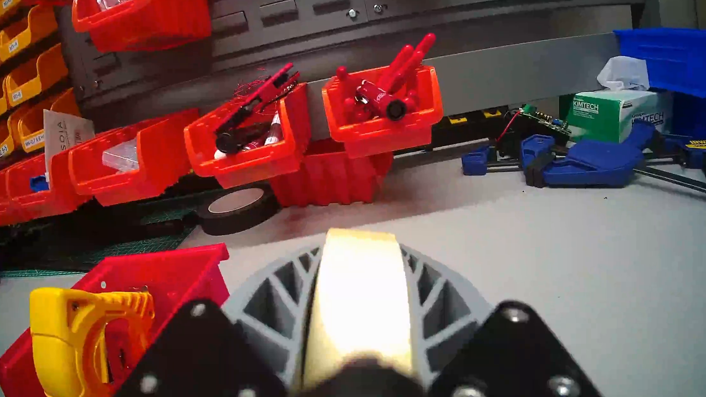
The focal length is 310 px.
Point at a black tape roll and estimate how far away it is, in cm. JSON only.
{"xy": [241, 208], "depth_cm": 39.5}
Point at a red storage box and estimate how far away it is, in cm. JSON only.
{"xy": [178, 276], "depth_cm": 20.2}
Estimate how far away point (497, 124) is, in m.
0.529
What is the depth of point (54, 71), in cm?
39.1
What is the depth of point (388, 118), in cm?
26.8
